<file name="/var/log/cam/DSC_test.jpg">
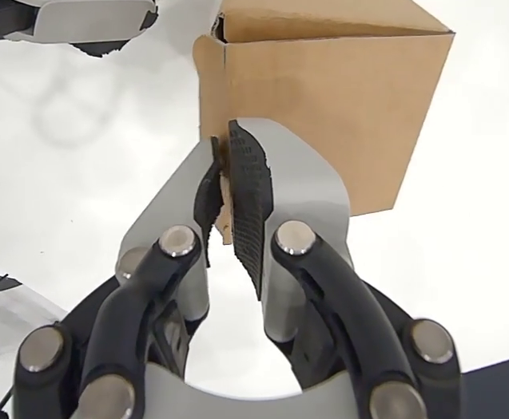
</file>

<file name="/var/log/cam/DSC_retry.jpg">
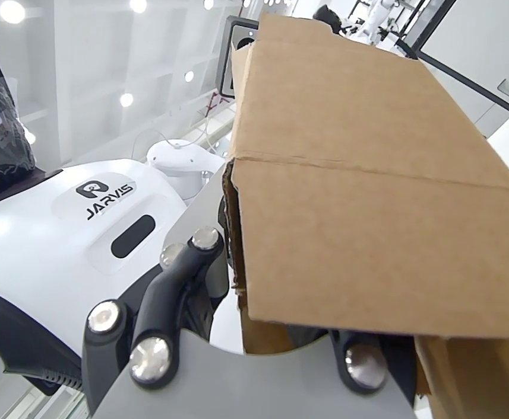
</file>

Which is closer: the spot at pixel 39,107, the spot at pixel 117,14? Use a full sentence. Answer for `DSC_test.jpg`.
The nearer to the camera, of the spot at pixel 39,107 and the spot at pixel 117,14, is the spot at pixel 117,14.
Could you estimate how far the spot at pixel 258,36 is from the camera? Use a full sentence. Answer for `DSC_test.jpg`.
In camera coordinates, the spot at pixel 258,36 has a depth of 124 mm.
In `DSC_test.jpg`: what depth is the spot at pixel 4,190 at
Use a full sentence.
The camera sees the spot at pixel 4,190 at a depth of 287 mm.
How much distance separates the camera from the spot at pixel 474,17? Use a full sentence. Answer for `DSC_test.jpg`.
The distance from the camera to the spot at pixel 474,17 is 191 mm.
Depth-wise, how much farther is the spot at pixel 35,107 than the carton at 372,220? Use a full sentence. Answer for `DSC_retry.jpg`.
The distance from the camera to the spot at pixel 35,107 exceeds that to the carton at 372,220 by 3376 mm.
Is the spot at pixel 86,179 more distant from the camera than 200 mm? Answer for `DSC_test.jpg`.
Yes
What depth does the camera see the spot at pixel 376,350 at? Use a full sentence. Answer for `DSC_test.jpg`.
Along the camera's viewing axis, the spot at pixel 376,350 is 68 mm out.
